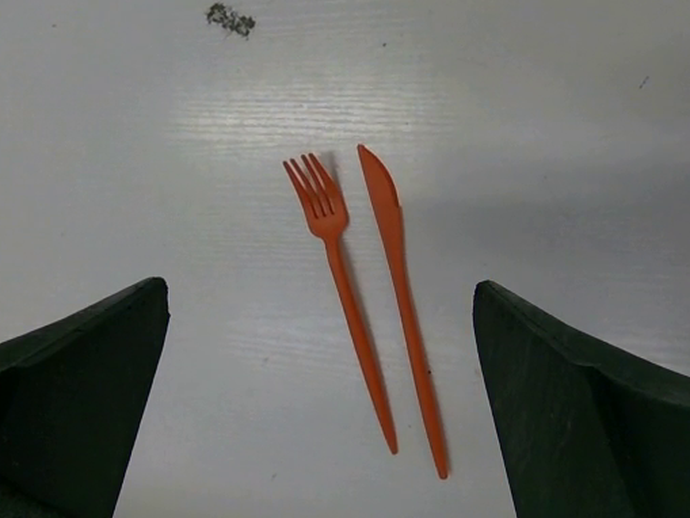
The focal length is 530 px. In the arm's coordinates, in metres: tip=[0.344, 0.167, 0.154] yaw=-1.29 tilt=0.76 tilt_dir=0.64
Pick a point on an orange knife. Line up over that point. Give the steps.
Orange knife: at (382, 190)
Where the gripper would land: (413, 219)
Offset right in the image: about -0.016 m
Offset up in the image: about 0.014 m
Image right, in the arm's axes = (cos(yaw), sin(yaw)) = (cos(-1.29), sin(-1.29)) = (0.277, -0.961)
Image up, in the arm's axes = (-sin(yaw), cos(yaw)) = (0.961, 0.277)
Move = offset right * image right + offset up * image up = -0.016 * (0.277, -0.961) + 0.014 * (0.961, 0.277) = (0.009, 0.019) m
New position = tip + move = (0.344, 0.167) + (0.009, 0.019) = (0.353, 0.186) m
Length of the move = sqrt(0.009^2 + 0.019^2) = 0.021 m
Lined up to begin with (within 0.02 m)? 0.021 >= 0.02, so no
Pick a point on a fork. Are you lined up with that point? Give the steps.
Fork: at (321, 200)
Where the gripper would land: (413, 219)
Offset right in the image: about -0.050 m
Offset up in the image: about 0.008 m
Image right, in the arm's axes = (cos(yaw), sin(yaw)) = (cos(-1.29), sin(-1.29)) = (0.277, -0.961)
Image up, in the arm's axes = (-sin(yaw), cos(yaw)) = (0.961, 0.277)
Move = offset right * image right + offset up * image up = -0.050 * (0.277, -0.961) + 0.008 * (0.961, 0.277) = (-0.006, 0.050) m
New position = tip + move = (0.344, 0.167) + (-0.006, 0.050) = (0.338, 0.217) m
Length of the move = sqrt((-0.006)^2 + 0.050^2) = 0.050 m
Lined up (within 0.02 m)? 0.050 >= 0.02, so no
